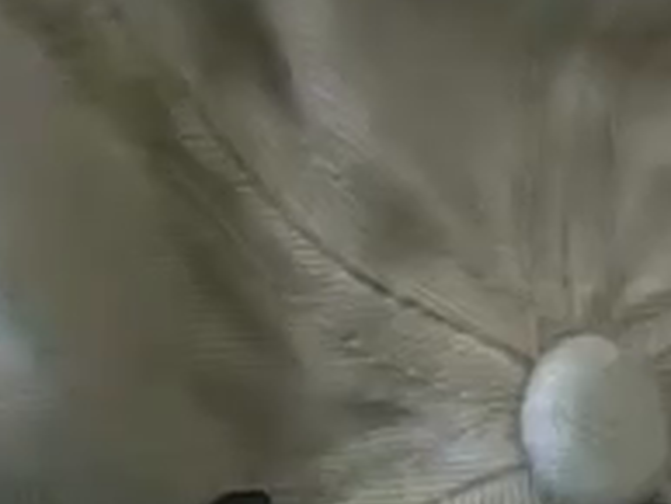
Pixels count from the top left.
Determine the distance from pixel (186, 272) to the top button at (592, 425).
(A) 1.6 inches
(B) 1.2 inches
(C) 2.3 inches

(A)

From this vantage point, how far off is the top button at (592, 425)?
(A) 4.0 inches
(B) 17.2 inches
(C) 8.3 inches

(A)

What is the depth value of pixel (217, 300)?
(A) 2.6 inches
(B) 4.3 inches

(B)

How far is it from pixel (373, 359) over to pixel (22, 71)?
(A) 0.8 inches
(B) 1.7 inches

(B)

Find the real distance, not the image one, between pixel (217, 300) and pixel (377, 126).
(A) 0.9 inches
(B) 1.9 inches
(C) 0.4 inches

(A)

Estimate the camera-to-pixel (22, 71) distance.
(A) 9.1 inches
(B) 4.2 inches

(B)

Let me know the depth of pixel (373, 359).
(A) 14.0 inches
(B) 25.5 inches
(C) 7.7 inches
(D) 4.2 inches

(D)

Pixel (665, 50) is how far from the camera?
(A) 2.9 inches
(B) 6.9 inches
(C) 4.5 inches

(C)

